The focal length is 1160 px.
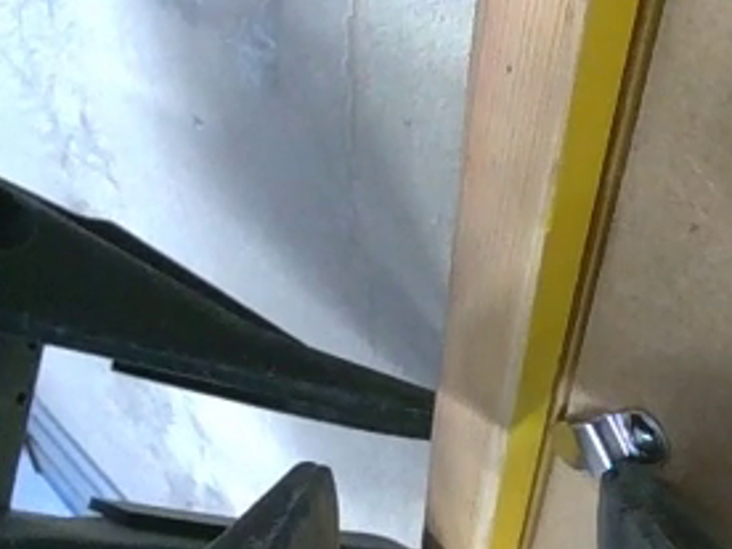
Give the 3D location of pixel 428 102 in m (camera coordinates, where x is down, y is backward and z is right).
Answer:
(-0.025, -0.170, 0.009)

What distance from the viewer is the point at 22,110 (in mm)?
363

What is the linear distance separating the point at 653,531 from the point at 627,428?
3.1cm

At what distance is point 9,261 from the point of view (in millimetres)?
151

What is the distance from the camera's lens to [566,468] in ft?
0.522

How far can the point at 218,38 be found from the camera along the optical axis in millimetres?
222

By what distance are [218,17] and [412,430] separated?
87 millimetres

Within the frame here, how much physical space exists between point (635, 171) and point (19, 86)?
0.267 metres

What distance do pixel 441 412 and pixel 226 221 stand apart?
10.7 centimetres

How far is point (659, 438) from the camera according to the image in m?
0.137

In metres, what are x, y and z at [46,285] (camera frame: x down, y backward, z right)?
(0.002, -0.154, -0.041)

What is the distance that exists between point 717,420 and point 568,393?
0.088 ft

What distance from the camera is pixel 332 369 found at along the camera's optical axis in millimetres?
174

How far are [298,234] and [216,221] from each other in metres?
0.039

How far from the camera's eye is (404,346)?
210 millimetres

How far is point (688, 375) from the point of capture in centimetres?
12.9

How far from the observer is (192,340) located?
163 millimetres

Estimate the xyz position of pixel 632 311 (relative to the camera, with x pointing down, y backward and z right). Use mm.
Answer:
(4, -133, 31)
